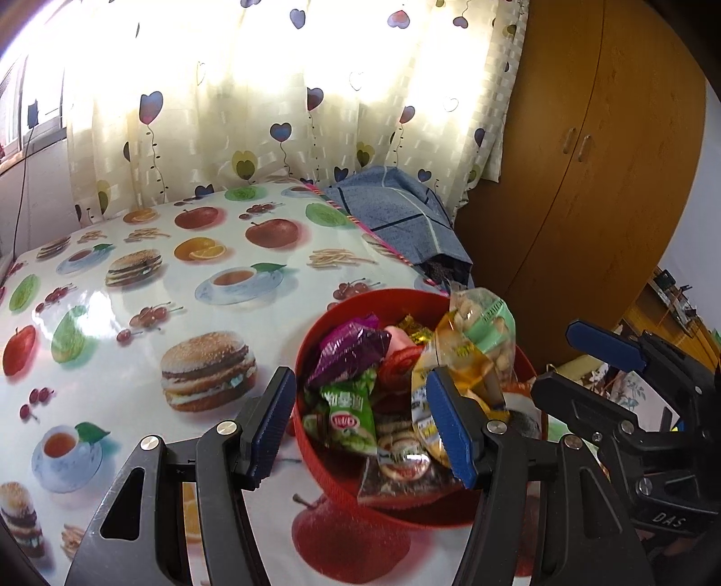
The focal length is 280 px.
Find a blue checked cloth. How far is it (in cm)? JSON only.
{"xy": [406, 212], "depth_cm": 62.0}
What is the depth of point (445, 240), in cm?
61.6
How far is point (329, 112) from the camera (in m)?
0.560
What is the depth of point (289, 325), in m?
0.278
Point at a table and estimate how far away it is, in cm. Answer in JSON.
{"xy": [135, 289], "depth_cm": 26.2}
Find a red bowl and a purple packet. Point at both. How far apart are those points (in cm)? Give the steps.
Red bowl: at (316, 334), depth ~ 21.4 cm
Purple packet: at (347, 352), depth ~ 18.0 cm
Offset in the image plane ~ 2.7 cm
Depth offset = 21.4 - 18.0 = 3.4 cm
Straight-line distance = sqrt(offset in the image plane**2 + depth offset**2) = sqrt(2.7**2 + 3.4**2) = 4.3 cm
